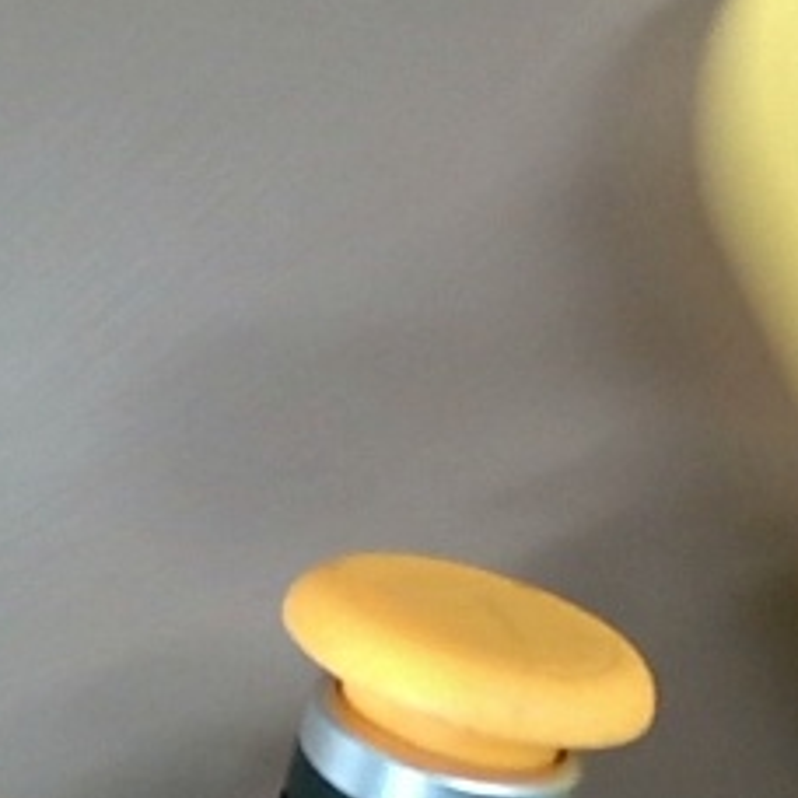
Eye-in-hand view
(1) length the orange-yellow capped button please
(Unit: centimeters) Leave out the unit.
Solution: 4.0
